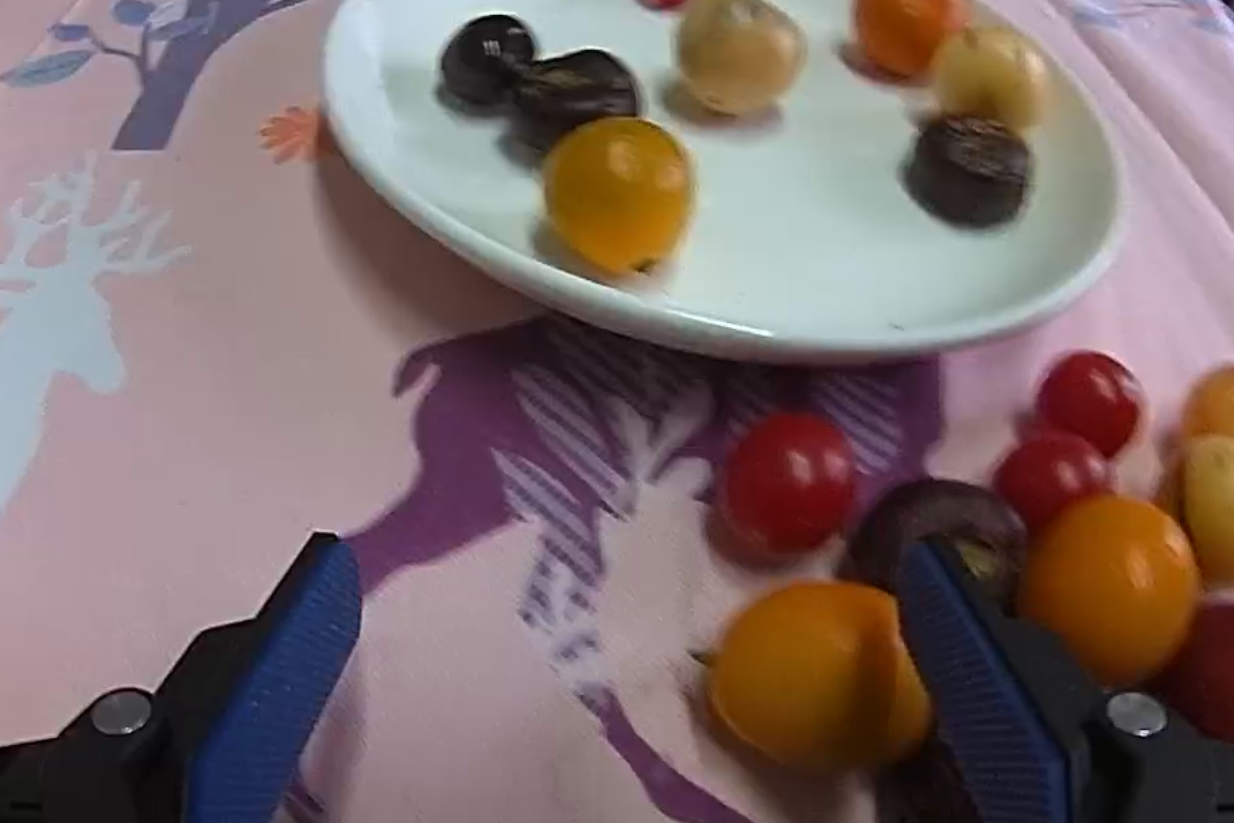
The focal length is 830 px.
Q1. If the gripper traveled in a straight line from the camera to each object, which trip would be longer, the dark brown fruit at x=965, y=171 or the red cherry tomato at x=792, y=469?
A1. The dark brown fruit

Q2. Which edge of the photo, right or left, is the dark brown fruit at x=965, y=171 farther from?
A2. Left

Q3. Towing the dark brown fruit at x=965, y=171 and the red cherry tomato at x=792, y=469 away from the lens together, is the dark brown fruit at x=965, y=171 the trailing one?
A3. No

